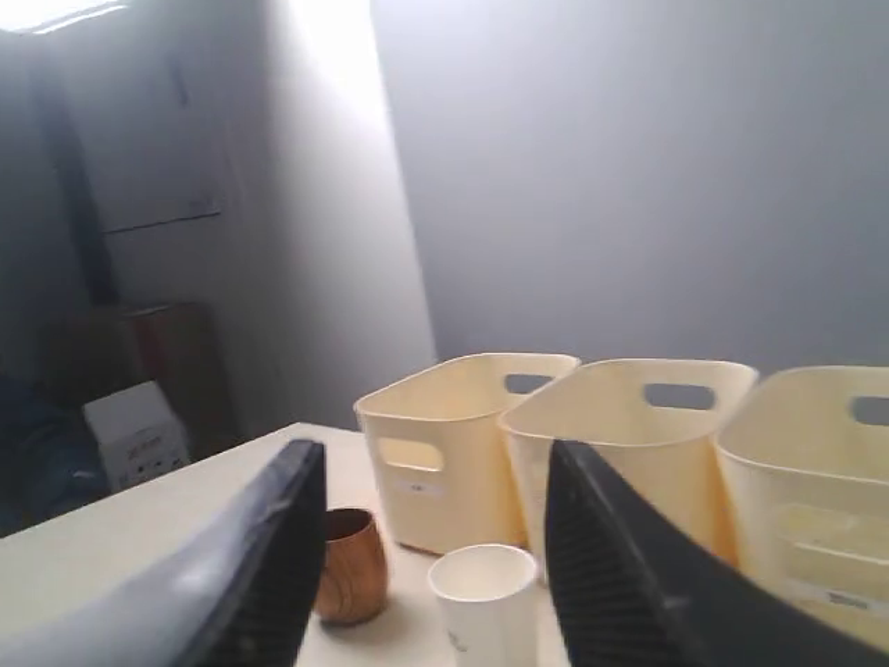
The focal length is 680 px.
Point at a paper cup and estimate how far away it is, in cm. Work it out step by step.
Pixel: (485, 602)
Opposite edges: (441, 605), (536, 605)
Size in the image = 536 - 441 = 95 px
True size ≈ 6.3 cm
Depth = focal length * true size / size in the image = 680 * 6.3 / 95 = 45.1 cm
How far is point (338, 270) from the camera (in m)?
1.63
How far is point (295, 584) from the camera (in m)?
0.10
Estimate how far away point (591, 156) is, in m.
1.05
